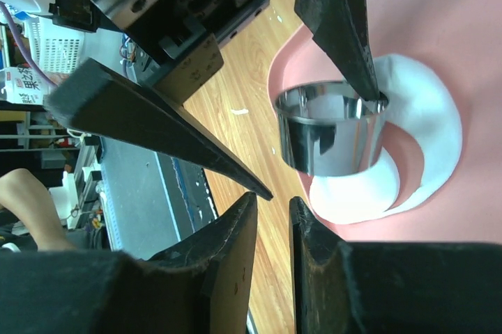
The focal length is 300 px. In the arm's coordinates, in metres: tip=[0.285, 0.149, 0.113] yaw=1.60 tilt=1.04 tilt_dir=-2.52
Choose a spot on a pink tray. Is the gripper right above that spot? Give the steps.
Pink tray: pixel (498, 45)
Where the gripper would land: (356, 184)
Offset right in the picture: about 0.076 m
Offset up in the picture: about 0.081 m
Picture right, in the arm's axes = (cos(yaw), sin(yaw)) = (cos(1.60), sin(1.60)) = (-0.029, 1.000)
Picture up, in the arm's axes = (-sin(yaw), cos(yaw)) = (-1.000, -0.029)
Move = offset right * picture right + offset up * picture up = 0.076 * (-0.029, 1.000) + 0.081 * (-1.000, -0.029) = (-0.083, 0.074) m
New position = tip + move = (0.285, 0.149) + (-0.083, 0.074) = (0.202, 0.223) m
Distance to move = sqrt((-0.083)^2 + 0.074^2) = 0.111 m
Lined up (within 0.02 m)? 0.111 >= 0.02, so no
